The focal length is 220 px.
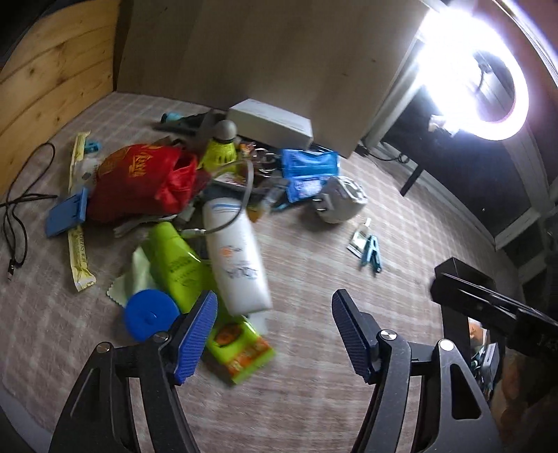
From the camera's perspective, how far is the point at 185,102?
312 mm

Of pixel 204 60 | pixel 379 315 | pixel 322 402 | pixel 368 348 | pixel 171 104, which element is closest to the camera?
pixel 368 348

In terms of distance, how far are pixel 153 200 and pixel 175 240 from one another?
1.54 inches

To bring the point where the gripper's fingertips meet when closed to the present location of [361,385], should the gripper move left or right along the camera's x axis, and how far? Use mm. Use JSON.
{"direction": "right", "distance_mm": 89}

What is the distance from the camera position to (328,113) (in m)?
0.321

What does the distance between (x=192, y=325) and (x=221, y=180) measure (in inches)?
5.65

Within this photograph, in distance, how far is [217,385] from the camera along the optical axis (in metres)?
0.135

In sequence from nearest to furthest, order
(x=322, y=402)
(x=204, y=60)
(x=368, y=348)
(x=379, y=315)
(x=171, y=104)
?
1. (x=368, y=348)
2. (x=322, y=402)
3. (x=379, y=315)
4. (x=204, y=60)
5. (x=171, y=104)

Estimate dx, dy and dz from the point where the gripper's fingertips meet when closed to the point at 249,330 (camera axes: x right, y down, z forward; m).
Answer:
(-0.020, 0.037, 0.024)

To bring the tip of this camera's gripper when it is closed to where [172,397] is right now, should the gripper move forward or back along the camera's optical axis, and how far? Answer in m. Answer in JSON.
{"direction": "back", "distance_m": 0.086}

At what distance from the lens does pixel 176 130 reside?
0.261 meters

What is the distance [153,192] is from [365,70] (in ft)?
1.203

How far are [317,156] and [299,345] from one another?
0.758 ft

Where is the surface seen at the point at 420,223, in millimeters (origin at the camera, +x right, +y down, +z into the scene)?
(299, -29, 369)

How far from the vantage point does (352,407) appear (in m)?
0.154

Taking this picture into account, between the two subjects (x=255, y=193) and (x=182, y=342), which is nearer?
(x=182, y=342)

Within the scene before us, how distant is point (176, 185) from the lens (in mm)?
149

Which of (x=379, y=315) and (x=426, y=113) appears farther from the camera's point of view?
(x=426, y=113)

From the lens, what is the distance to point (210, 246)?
165 mm

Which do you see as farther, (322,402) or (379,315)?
(379,315)

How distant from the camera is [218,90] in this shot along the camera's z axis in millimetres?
301

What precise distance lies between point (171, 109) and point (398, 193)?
1.542 feet

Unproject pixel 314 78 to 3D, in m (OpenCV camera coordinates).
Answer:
(0.064, -0.264, 0.280)

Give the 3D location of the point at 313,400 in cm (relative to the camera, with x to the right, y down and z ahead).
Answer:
(3.4, 14.6, 14.9)

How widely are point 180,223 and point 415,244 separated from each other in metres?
0.366

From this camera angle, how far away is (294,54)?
25.2cm

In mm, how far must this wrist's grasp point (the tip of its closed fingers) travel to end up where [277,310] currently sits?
64
